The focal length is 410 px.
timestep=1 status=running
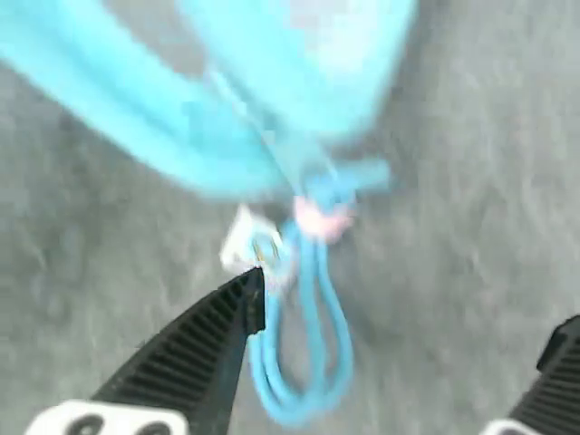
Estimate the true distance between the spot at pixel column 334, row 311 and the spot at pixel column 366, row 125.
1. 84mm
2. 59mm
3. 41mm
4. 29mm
1
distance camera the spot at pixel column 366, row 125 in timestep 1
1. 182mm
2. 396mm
1
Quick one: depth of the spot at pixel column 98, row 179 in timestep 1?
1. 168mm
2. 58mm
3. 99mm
1
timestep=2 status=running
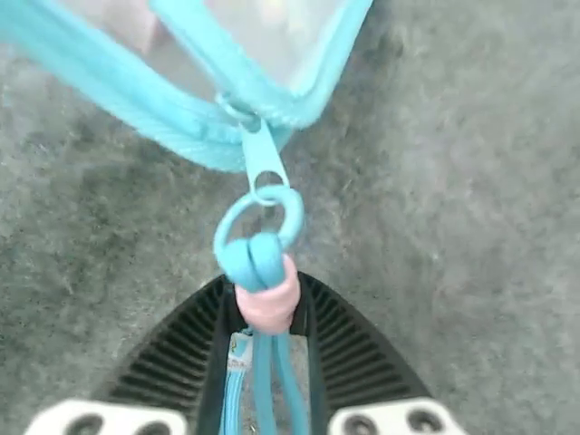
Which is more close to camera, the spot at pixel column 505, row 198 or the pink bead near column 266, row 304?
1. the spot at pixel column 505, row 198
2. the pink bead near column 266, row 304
2
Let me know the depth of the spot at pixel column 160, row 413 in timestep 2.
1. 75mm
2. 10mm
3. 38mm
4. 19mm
1
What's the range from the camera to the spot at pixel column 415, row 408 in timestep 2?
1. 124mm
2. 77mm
2
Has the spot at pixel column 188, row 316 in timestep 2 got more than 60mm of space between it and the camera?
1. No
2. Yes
2
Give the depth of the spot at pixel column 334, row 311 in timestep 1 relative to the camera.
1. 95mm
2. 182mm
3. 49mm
2
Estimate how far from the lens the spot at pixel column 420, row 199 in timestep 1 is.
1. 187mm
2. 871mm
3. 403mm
1
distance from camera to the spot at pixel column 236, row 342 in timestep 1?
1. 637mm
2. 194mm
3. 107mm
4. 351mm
3
